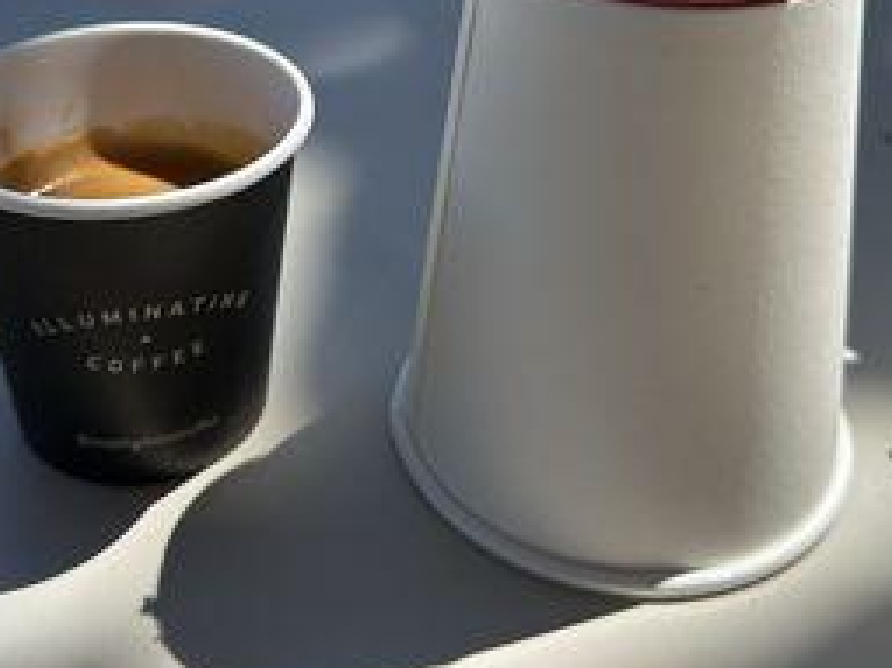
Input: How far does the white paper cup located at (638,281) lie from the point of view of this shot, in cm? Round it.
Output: 36
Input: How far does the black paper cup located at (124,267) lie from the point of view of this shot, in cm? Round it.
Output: 37
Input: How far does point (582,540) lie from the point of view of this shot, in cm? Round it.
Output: 38
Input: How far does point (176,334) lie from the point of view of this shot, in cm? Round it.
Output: 38
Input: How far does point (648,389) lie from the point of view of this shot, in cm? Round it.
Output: 37
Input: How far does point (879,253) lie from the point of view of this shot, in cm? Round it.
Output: 45
